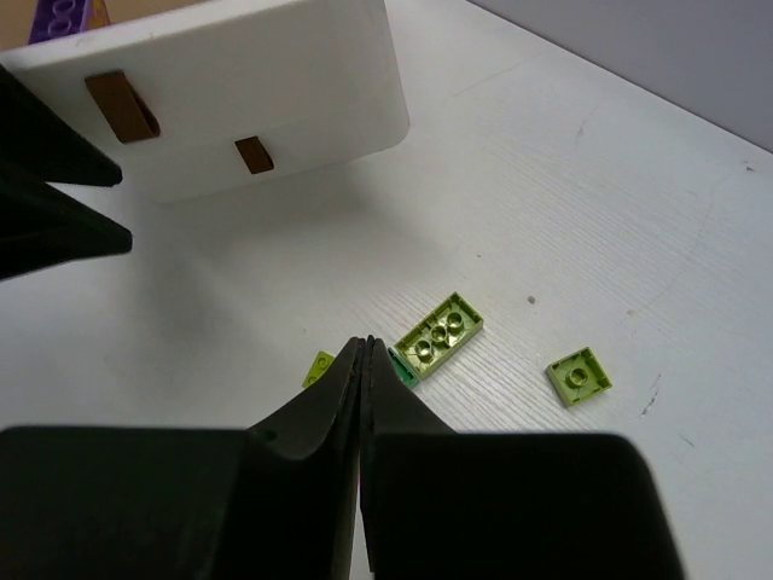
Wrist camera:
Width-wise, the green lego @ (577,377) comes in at 3.5 centimetres.
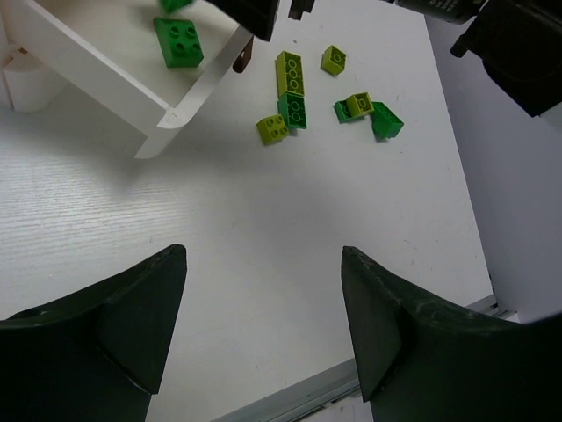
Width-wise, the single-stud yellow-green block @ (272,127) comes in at 3.7 centimetres.
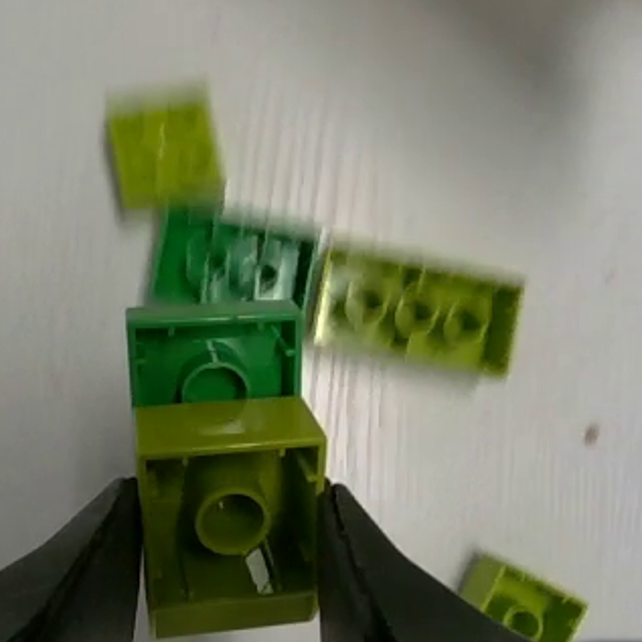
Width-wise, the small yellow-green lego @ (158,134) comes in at 3.1 centimetres.
